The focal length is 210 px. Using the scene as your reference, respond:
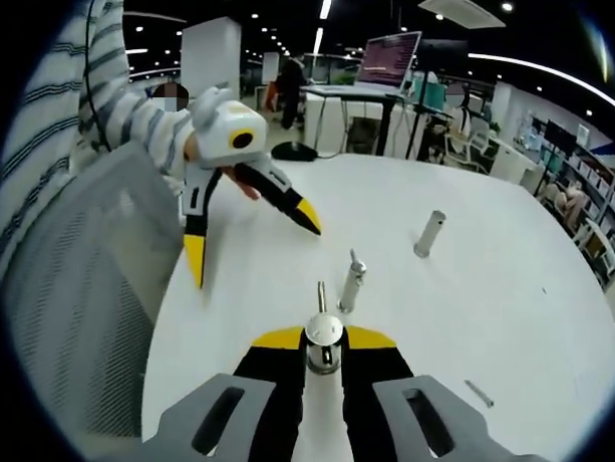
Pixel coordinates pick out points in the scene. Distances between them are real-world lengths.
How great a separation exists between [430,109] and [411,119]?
0.854 ft

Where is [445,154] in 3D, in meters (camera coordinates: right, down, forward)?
(1.456, -0.828, 1.807)

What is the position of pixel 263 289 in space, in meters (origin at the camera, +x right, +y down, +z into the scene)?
(-0.047, 0.061, 0.215)

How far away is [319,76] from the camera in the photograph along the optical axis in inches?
160.28

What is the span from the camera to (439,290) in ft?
0.70

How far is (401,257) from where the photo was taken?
25.5 centimetres

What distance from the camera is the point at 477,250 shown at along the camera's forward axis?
26.5 centimetres

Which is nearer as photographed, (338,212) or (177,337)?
(177,337)

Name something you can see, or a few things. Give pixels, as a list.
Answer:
- loose cotter pin [477, 393]

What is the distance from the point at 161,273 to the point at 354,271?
0.768ft

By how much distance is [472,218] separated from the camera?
33.5 centimetres

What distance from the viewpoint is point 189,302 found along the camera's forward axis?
0.19 metres

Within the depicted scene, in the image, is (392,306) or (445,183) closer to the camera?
(392,306)

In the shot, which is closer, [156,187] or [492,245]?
[156,187]

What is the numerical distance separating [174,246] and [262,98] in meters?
5.40

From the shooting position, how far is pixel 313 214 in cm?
26.4

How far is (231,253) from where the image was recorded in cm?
25.1

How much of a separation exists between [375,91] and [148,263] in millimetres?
676
